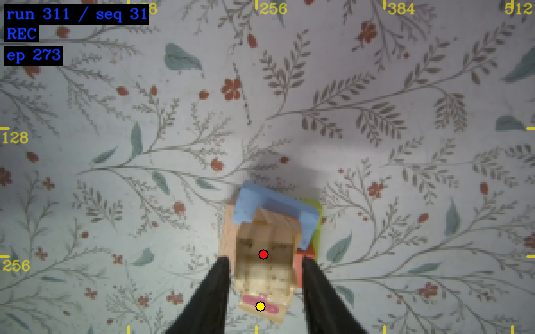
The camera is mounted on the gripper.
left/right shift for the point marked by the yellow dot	0.002 metres to the left.
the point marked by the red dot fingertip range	0.008 metres.
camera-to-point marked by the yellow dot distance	0.117 metres.
